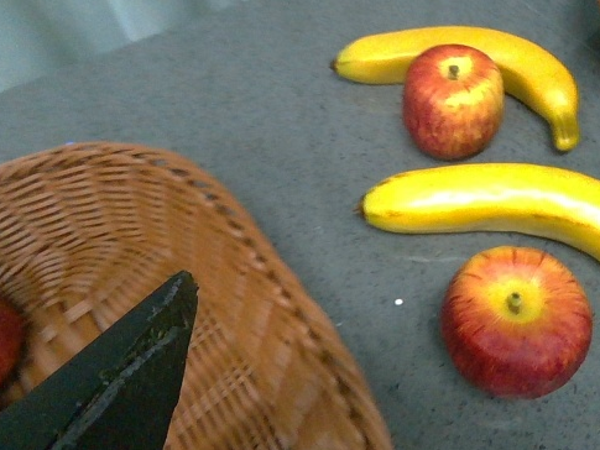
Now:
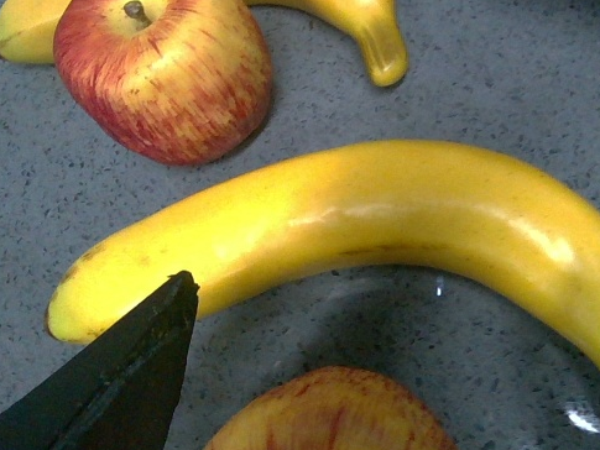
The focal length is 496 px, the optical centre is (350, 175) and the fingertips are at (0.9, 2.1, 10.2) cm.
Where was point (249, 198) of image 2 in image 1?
[490, 173]
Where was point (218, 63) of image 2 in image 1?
[490, 106]
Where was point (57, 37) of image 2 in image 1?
[412, 70]
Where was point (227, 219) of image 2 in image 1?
[476, 179]
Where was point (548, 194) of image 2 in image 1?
out of view
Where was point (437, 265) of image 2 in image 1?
[576, 242]
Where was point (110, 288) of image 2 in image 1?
[409, 193]
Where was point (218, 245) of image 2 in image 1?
[468, 190]
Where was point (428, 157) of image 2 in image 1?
[590, 181]
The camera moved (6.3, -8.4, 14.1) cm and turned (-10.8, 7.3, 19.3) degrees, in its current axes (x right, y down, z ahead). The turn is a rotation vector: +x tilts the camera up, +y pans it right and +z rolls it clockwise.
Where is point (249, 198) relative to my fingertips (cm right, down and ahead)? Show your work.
In image 1: (490, 173)
Lens distortion: small
Corrected for the turn = (490, 173) rotated by (10.8, -7.3, -19.3) degrees = (403, 45)
Shift in x = 403 - 249 = 154 px
Pixels from centre = 403 - 350 = 53 px
Depth = (focal length × move right - pixels from centre × move ahead) / shift = (496 × 6.3 - 53 × 14.1) / 154 = (3124.8 - 747.3) / 154 = 2377.5 / 154 = 15.4 cm
Right of the camera = (x - centre x) × depth / focal length = (249 - 350) × 15.4 / 496 = -3.1 cm
Down from the camera = (y - centre y) × depth / focal length = (198 - 175) × 15.4 / 496 = 0.7 cm
Offset = (right, down, depth) - fingertips = (-3.1, 0.7, 15.4) - (0.9, 2.1, 10.2) = (-4.0, -1.4, 5.2) cm
Would the fingertips close on that exact spot? no
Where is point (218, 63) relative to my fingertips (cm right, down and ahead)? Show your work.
In image 1: (490, 106)
Lens distortion: small
Corrected for the turn = (490, 106) rotated by (10.8, -7.3, -19.3) degrees = (383, -22)
Shift in x = 383 - 218 = 165 px
Pixels from centre = 383 - 350 = 33 px
Depth = (focal length × move right - pixels from centre × move ahead) / shift = (496 × 6.3 - 33 × 14.1) / 165 = (3124.8 - 465.3) / 165 = 2659.5 / 165 = 16.1 cm
Right of the camera = (x - centre x) × depth / focal length = (218 - 350) × 16.1 / 496 = -4.3 cm
Down from the camera = (y - centre y) × depth / focal length = (63 - 175) × 16.1 / 496 = -3.6 cm
Offset = (right, down, depth) - fingertips = (-4.3, -3.6, 16.1) - (0.9, 2.1, 10.2) = (-5.2, -5.7, 5.9) cm
Would the fingertips close on that exact spot? no
